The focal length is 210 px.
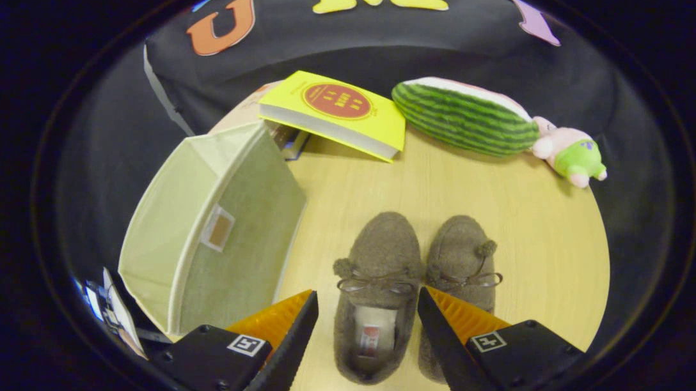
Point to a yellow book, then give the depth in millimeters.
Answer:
(339, 114), 326 millimeters

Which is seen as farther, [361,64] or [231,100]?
[231,100]

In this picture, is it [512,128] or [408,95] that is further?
[408,95]

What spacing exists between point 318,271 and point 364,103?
0.35 meters

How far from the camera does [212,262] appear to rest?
0.14 m

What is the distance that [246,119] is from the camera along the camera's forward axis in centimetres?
33.6

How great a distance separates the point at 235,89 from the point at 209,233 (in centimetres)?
70.2

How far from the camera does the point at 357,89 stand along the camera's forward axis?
0.40m

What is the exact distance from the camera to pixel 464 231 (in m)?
0.20

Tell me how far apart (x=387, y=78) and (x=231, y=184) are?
0.54 m

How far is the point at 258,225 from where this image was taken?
21.7 cm

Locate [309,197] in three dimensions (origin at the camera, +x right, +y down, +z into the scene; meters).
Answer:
(-0.064, 0.002, 0.337)

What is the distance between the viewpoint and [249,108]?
1.233 ft

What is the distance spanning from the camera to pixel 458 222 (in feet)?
0.69

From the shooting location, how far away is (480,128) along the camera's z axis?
0.27 metres

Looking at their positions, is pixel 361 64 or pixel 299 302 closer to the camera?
pixel 299 302

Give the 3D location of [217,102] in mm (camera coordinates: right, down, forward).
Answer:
(-530, -437, 610)

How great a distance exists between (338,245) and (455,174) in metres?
0.24

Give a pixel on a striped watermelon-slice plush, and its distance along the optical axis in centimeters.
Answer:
(460, 117), 27.5 centimeters

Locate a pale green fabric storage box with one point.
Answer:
(205, 232)
